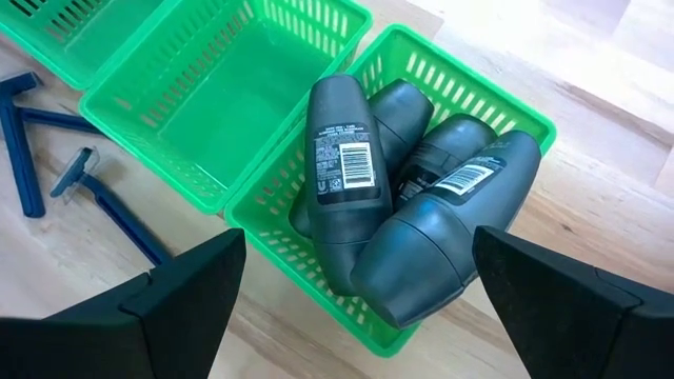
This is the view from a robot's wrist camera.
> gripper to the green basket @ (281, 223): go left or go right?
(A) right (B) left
B
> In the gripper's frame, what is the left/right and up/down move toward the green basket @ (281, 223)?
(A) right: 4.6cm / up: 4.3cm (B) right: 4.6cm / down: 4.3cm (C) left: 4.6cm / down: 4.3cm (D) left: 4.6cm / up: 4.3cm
C
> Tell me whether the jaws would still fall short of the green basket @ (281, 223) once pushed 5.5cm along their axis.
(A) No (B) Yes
B
